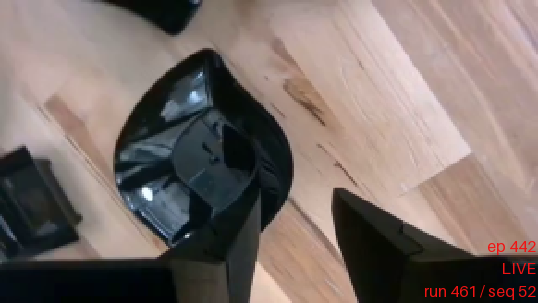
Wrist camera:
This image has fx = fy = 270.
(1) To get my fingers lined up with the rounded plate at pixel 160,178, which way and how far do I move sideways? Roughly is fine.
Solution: From here, 7 cm to the left.
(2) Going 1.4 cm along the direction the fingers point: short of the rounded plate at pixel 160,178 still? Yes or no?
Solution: yes
